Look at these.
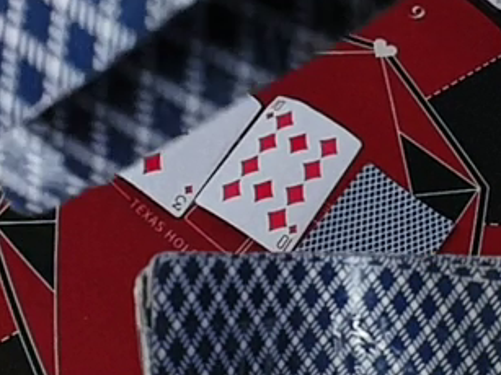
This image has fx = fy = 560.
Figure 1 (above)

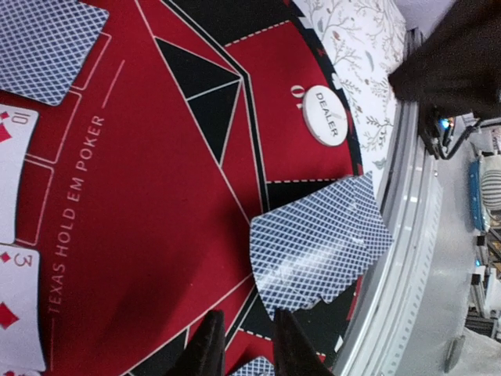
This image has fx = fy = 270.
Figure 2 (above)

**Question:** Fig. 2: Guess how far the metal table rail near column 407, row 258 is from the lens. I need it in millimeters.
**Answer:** 253 mm

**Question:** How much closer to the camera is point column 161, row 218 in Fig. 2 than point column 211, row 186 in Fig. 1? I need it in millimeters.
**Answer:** 187 mm

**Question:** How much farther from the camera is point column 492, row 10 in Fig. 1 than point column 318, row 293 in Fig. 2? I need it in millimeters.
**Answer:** 219 mm

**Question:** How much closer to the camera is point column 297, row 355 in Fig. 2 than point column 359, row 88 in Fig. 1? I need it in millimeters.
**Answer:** 273 mm

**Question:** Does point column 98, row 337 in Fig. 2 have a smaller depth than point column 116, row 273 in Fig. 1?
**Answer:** yep

